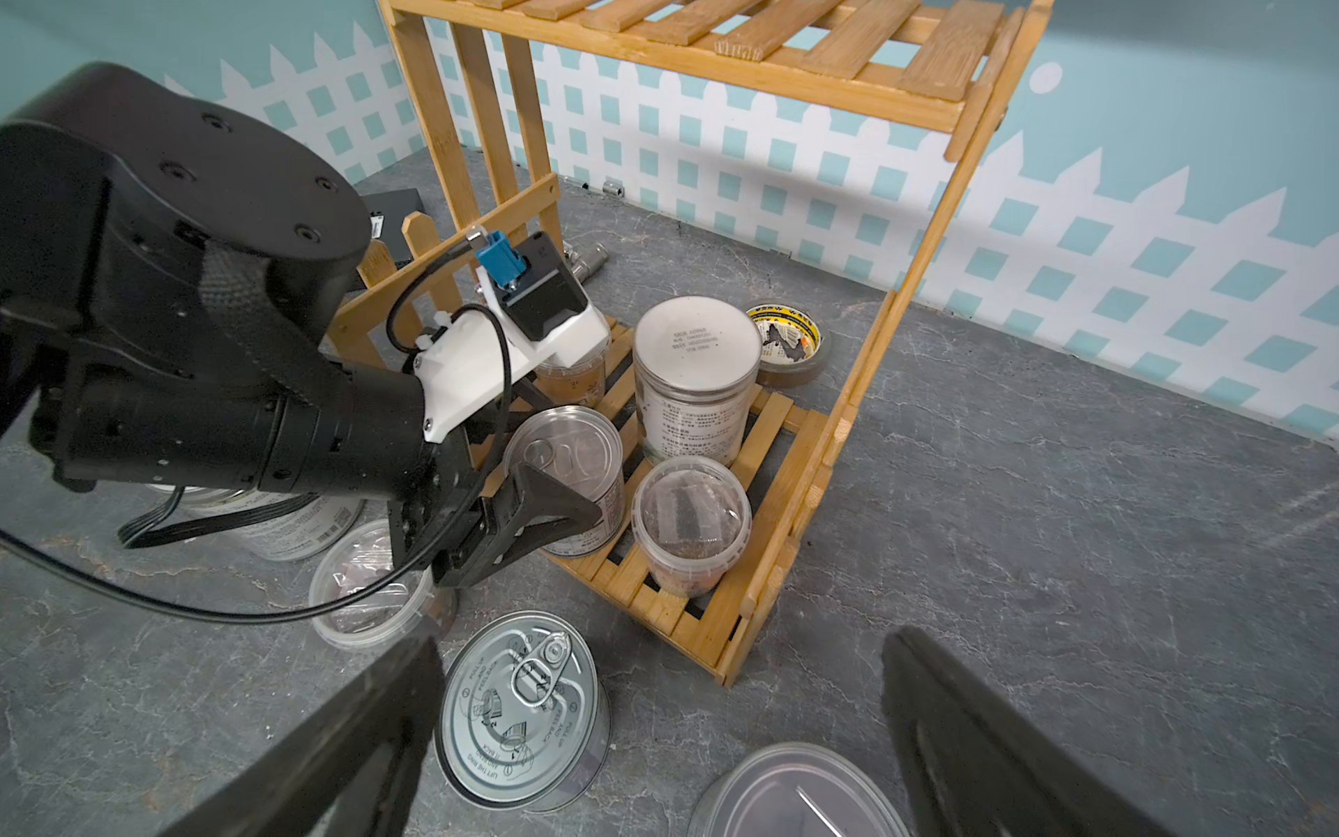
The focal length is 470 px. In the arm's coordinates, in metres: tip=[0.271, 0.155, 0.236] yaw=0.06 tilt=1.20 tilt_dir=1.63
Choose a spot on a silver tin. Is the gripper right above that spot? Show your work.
Silver tin: at (523, 730)
Going straight down, the gripper lands at: (657, 792)
Offset right in the image ≈ -0.062 m
Offset up in the image ≈ 0.014 m
Image right, in the arm's axes = (cos(yaw), sin(yaw)) = (cos(0.06), sin(0.06)) = (0.998, 0.060)
Image up, in the arm's axes = (-sin(yaw), cos(yaw)) = (-0.060, 0.998)
Move = offset right × image right + offset up × image up = -0.062 × (0.998, 0.060) + 0.014 × (-0.060, 0.998) = (-0.063, 0.010) m
Target = tip + move = (0.271, 0.155) + (-0.063, 0.010) = (0.208, 0.165) m
Length of the move = √((-0.063)² + 0.010²) = 0.064 m
Lined up (within 0.02 m)? 0.064 ≥ 0.02, so no
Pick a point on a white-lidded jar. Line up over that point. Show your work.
White-lidded jar: at (694, 344)
Going straight down, the gripper lands at: (657, 792)
Offset right in the image ≈ 0.021 m
Offset up in the image ≈ 0.210 m
Image right, in the arm's axes = (cos(yaw), sin(yaw)) = (cos(0.06), sin(0.06)) = (0.998, 0.060)
Image up, in the arm's axes = (-sin(yaw), cos(yaw)) = (-0.060, 0.998)
Move = offset right × image right + offset up × image up = 0.021 × (0.998, 0.060) + 0.210 × (-0.060, 0.998) = (0.008, 0.211) m
Target = tip + move = (0.271, 0.155) + (0.008, 0.211) = (0.279, 0.366) m
Length of the move = √(0.008² + 0.211²) = 0.211 m
Already lined up (within 0.02 m)? 0.211 ≥ 0.02, so no
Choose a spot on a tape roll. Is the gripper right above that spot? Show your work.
Tape roll: at (797, 344)
Going straight down, the gripper lands at: (657, 792)
Offset right in the image ≈ 0.135 m
Offset up in the image ≈ 0.333 m
Image right, in the arm's axes = (cos(yaw), sin(yaw)) = (cos(0.06), sin(0.06)) = (0.998, 0.060)
Image up, in the arm's axes = (-sin(yaw), cos(yaw)) = (-0.060, 0.998)
Move = offset right × image right + offset up × image up = 0.135 × (0.998, 0.060) + 0.333 × (-0.060, 0.998) = (0.115, 0.340) m
Target = tip + move = (0.271, 0.155) + (0.115, 0.340) = (0.386, 0.495) m
Length of the move = √(0.115² + 0.340²) = 0.359 m
Lined up (within 0.02 m)? 0.359 ≥ 0.02, so no
